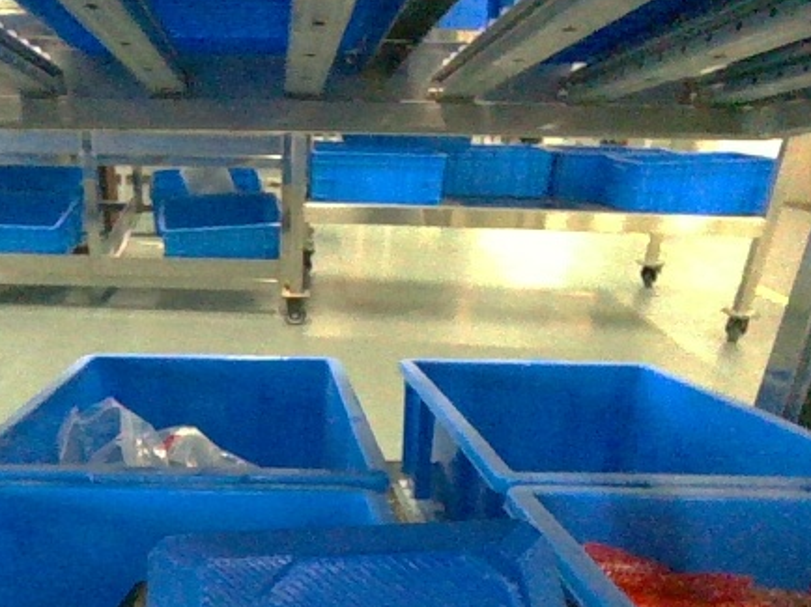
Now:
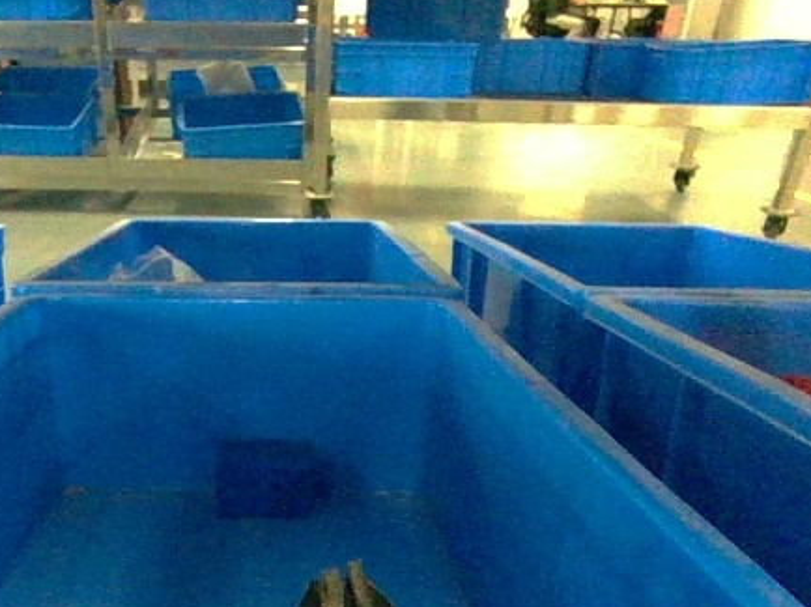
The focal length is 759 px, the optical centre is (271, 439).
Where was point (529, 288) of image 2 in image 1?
[464, 457]
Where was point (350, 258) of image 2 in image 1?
[302, 400]
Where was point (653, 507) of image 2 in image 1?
out of view
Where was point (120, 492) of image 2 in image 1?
out of view
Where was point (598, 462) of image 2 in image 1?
out of view
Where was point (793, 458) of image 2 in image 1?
out of view
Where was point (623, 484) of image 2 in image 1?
out of view
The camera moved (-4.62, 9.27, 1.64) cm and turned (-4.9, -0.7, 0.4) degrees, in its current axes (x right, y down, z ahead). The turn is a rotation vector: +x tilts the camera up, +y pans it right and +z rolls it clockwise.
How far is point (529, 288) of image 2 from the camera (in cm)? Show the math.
Match in image 1: (464, 457)
Lens distortion: small
With the camera's turn undone = (464, 457) rotated by (4.9, 0.7, -0.4) degrees = (474, 391)
Parallax in y = 391 − 288 = 103 px
Pixels from centre = 391 − 439 = -48 px
Depth = (focal length × move down − pixels from centre × move ahead) / parallax = (759 × 9.27 − (-48) × 1.64) / 103 = (7035.93 − (-78.72)) / 103 = 7114.65 / 103 = 69.1 cm
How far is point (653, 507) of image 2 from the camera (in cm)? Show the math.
Match in image 1: out of view, so can't triangulate
Depth by eye ≈ 24.6 cm
